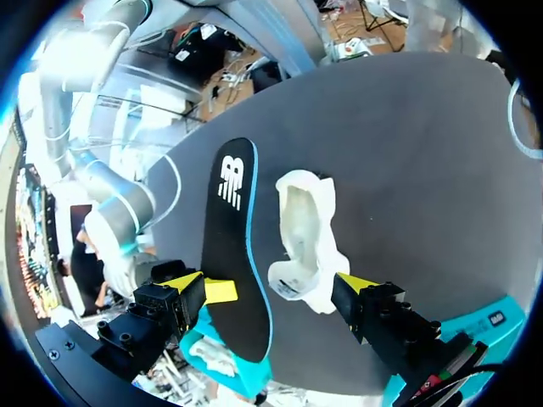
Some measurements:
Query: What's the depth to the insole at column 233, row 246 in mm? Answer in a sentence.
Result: Its depth is about 165 millimeters.
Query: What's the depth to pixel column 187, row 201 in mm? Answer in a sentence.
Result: Its depth is about 596 millimeters.
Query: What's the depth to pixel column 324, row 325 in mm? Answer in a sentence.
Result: Its depth is about 355 millimeters.
